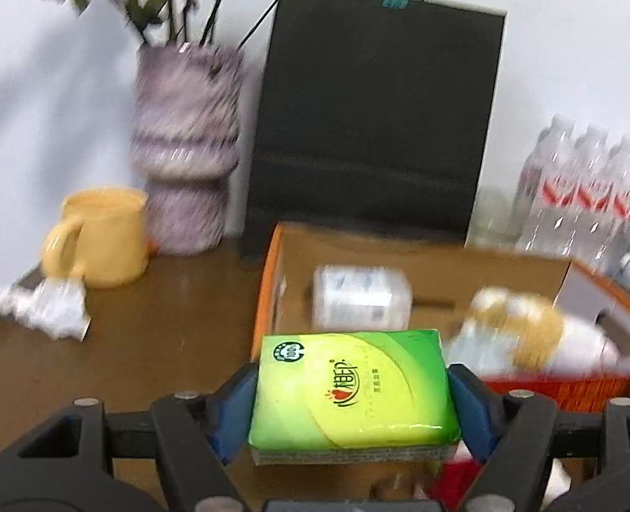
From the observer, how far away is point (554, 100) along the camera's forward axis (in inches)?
22.33

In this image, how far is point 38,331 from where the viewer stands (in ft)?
1.136

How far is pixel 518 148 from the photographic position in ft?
1.956

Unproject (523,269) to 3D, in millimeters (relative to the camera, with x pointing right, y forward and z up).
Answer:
(222, 461, -14)

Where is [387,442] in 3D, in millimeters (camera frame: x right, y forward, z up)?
(20, 124, -53)

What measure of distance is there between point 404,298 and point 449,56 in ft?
0.876

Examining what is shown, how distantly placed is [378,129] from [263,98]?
0.128m

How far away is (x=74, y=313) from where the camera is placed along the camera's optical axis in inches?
14.11

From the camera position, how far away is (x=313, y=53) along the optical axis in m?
0.461

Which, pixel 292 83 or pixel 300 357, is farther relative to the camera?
pixel 292 83

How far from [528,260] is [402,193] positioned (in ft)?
0.515

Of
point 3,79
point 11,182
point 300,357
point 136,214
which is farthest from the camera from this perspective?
point 11,182

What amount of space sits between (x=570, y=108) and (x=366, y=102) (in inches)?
12.87

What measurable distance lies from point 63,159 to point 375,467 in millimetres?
603

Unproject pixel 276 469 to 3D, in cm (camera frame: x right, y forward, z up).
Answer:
(-2.5, 25.4, -12.6)

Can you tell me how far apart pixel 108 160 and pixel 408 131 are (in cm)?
41.7

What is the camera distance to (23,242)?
654mm

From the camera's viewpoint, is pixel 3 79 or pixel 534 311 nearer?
pixel 534 311

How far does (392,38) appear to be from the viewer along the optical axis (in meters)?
0.455

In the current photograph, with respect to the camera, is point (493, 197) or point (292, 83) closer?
point (292, 83)

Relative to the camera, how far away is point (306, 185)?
50.5 cm

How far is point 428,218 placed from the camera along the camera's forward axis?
20.12 inches

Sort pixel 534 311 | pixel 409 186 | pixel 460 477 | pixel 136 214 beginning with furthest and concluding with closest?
pixel 409 186 → pixel 136 214 → pixel 534 311 → pixel 460 477
